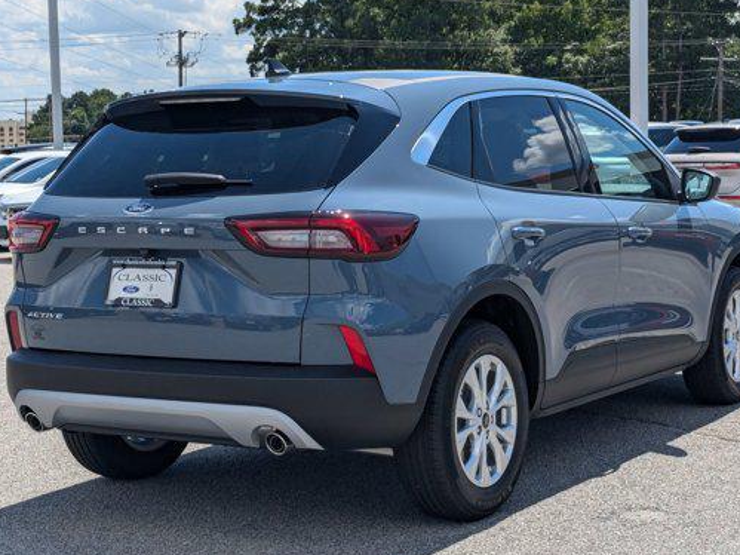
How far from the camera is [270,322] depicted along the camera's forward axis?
4.62 m

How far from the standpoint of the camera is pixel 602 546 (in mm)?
4755

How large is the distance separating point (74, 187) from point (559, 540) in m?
2.27

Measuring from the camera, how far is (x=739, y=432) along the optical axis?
21.7 ft

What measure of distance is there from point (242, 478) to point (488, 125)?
189 cm

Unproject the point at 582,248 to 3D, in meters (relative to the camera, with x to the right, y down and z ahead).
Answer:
(0.91, -0.12, 5.75)

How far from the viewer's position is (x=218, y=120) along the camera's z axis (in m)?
5.05

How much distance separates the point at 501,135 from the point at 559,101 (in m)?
0.63

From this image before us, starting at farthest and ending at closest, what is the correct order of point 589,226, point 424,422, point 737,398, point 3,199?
point 3,199 → point 737,398 → point 589,226 → point 424,422

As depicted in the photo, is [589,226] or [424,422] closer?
[424,422]

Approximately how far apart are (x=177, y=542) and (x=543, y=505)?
1454 millimetres

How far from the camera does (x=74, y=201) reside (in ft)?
16.8

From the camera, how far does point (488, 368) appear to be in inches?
202

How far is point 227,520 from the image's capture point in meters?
5.27

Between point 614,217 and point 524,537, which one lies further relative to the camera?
point 614,217

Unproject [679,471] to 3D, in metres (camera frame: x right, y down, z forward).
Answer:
(1.36, 0.85, 5.85)

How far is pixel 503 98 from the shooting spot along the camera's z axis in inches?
224

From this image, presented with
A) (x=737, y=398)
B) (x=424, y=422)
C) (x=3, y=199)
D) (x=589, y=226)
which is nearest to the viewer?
(x=424, y=422)

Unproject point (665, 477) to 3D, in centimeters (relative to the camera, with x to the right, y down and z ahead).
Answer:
(127, 86, 574)

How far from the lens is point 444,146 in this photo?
5.17 metres

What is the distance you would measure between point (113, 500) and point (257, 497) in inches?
23.6

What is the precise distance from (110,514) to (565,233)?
2189 mm

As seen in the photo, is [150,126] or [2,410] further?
[2,410]
